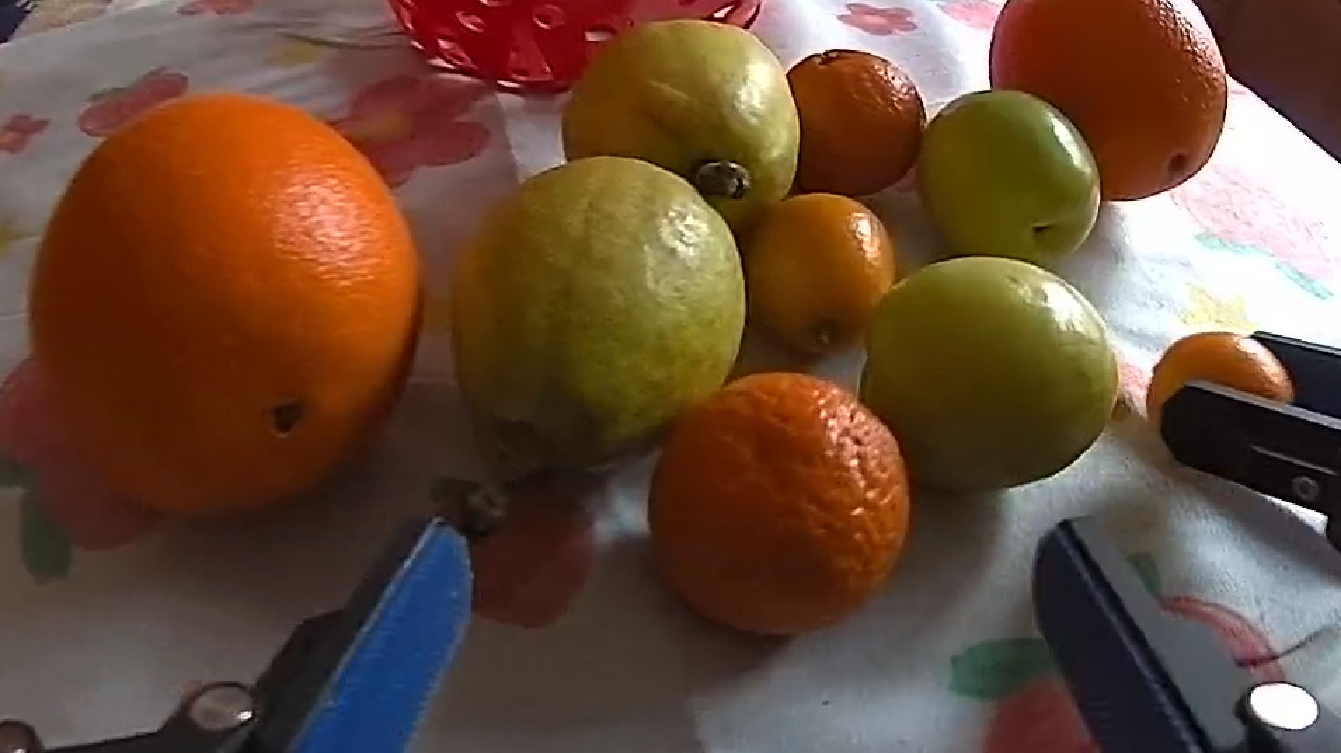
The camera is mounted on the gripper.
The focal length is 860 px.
the dimpled mandarin width (real) = 4.3cm
the dimpled mandarin depth (from camera) = 12.9cm
